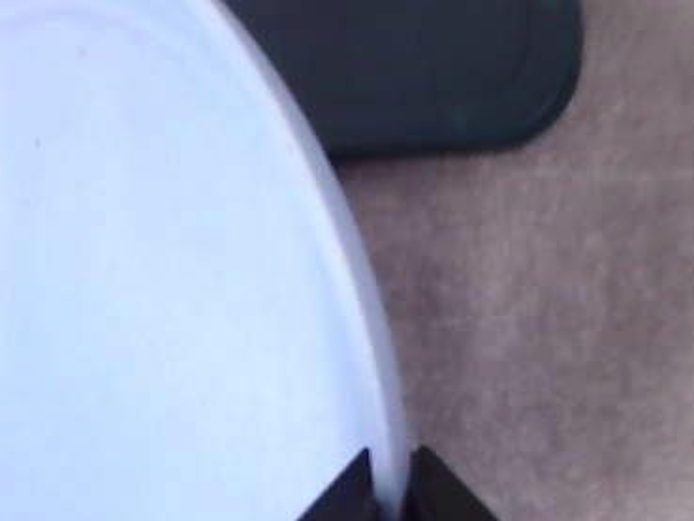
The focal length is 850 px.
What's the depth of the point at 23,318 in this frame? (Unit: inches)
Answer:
~7.5 in
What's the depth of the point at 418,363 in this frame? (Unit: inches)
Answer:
~9.2 in
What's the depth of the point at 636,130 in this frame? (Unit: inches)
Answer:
~8.5 in
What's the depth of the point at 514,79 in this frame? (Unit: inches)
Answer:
~9.0 in
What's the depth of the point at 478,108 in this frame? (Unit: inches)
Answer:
~9.1 in
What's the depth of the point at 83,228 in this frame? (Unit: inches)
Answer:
~6.8 in
